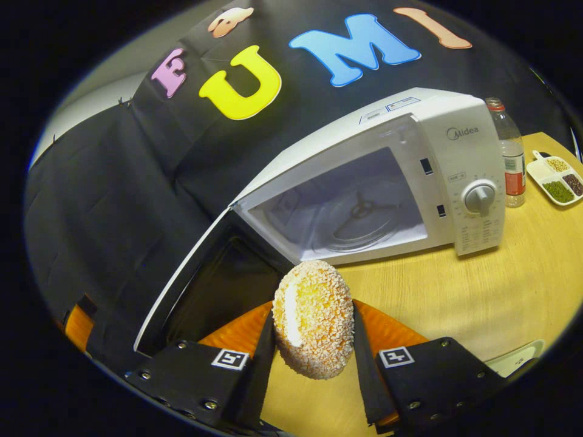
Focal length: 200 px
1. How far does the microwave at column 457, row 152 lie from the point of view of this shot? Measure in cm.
11.9
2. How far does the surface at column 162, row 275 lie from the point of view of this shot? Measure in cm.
87.0
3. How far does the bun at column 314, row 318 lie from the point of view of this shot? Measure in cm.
9.9
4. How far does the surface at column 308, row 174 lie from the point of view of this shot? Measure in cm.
23.7
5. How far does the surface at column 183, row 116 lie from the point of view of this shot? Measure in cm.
66.1
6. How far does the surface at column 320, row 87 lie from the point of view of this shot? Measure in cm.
46.8
